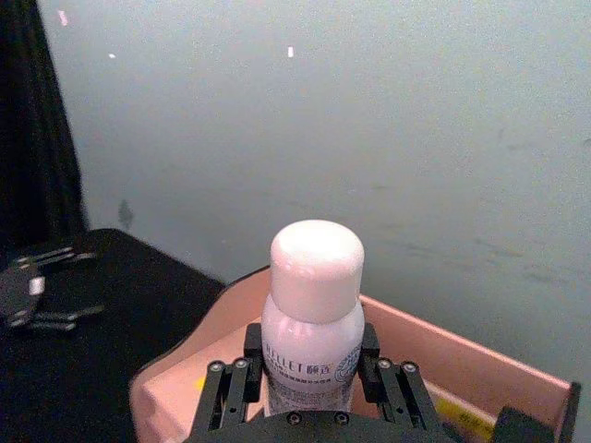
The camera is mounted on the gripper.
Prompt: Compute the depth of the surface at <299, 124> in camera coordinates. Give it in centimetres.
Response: 44 cm from the camera.

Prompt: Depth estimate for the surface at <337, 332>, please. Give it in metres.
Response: It's about 0.12 m away.

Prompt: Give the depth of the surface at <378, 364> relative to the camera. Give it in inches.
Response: 5 in, roughly.

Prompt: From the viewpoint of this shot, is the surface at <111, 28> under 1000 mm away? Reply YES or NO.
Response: YES

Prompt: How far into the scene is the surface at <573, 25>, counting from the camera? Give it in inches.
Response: 10 in from the camera.

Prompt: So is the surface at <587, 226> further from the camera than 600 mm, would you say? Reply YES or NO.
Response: NO

